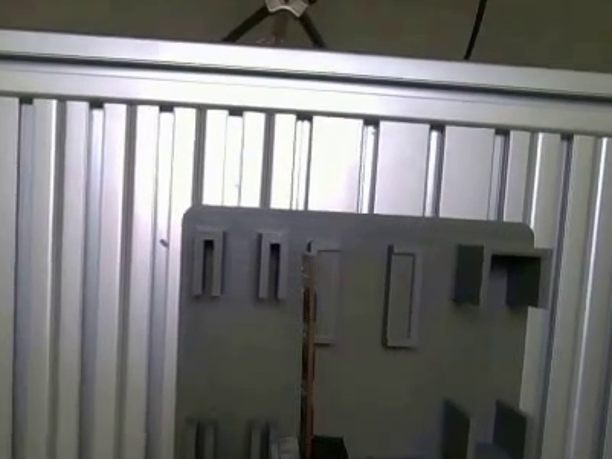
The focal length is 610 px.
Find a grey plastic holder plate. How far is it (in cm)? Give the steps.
Position in the image: (425, 298)
Edge pixels: (179, 349), (522, 361)
Size in the image = √((522 - 179)² + (361 - 349)²) = 343 px
True size ≈ 20.5 cm
Depth = focal length × true size / size in the image = 610 × 20.5 / 343 = 36.5 cm
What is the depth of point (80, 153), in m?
0.35
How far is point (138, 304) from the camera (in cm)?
35.5
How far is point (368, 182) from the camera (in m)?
0.35
